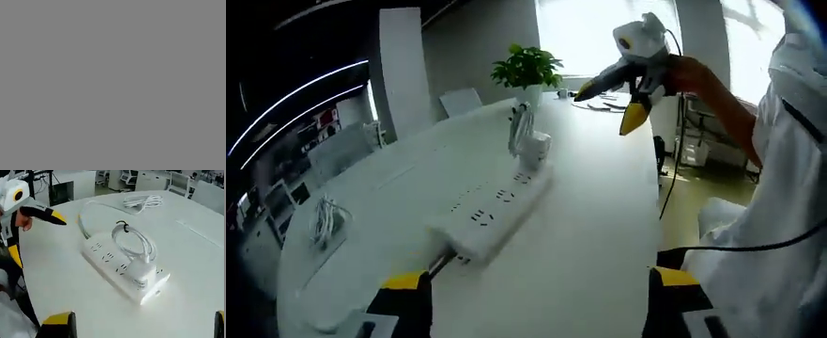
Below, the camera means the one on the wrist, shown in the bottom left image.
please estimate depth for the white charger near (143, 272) 7.7 inches.
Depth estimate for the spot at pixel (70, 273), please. 11.3 inches.
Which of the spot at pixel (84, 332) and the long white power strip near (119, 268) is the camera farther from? The long white power strip near (119, 268).
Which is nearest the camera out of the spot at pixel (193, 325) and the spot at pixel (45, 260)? The spot at pixel (193, 325).
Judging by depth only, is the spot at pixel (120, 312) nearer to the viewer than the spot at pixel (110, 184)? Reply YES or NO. YES.
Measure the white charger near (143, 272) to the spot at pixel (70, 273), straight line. 6.6 inches.
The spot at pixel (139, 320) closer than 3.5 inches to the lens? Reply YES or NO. NO.
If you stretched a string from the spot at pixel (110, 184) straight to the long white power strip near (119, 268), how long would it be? 160.2 inches.
